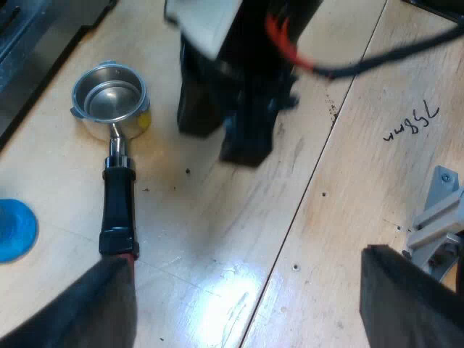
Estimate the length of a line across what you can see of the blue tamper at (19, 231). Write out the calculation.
Real size ≈ 4.5 cm
Edges: (19, 200), (19, 257)
Apparent size = 257 - 200 = 57 px
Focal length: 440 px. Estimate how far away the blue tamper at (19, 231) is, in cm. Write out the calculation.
Depth = focal length · real size / apparent size = 440 · 4.5 / 57 = 34.7 cm
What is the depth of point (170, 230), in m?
0.360
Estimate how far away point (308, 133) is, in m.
0.406
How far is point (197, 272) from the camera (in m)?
0.350
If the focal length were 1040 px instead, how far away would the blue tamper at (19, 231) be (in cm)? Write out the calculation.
Depth = focal length · real size / apparent size = 1040 · 4.5 / 57 = 82.1 cm
